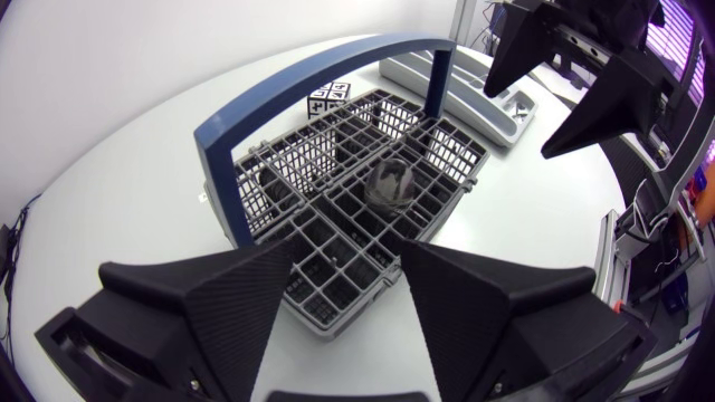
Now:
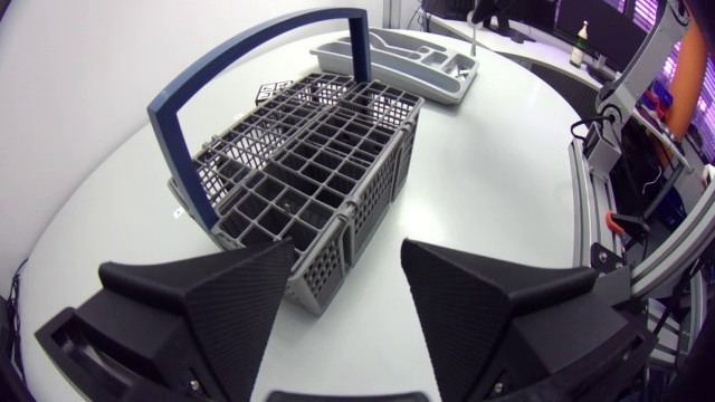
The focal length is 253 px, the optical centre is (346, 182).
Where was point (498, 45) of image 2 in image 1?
[557, 86]
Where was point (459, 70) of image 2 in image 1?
[518, 109]
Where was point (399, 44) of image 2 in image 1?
[464, 66]
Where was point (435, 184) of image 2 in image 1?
[471, 231]
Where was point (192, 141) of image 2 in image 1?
hidden
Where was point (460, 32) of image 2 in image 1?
hidden
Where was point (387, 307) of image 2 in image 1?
[396, 345]
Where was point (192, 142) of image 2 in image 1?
hidden
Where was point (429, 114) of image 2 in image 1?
hidden
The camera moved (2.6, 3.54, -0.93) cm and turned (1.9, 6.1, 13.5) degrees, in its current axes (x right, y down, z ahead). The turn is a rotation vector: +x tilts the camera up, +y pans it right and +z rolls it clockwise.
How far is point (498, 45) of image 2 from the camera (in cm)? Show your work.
Same point in image 1: (557, 86)
Lens distortion: too large to triangulate
Depth by eye ≈ 84.7 cm
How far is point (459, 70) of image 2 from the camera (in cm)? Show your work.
Same point in image 1: (518, 109)
Lens distortion: too large to triangulate
Depth by eye ≈ 56.6 cm
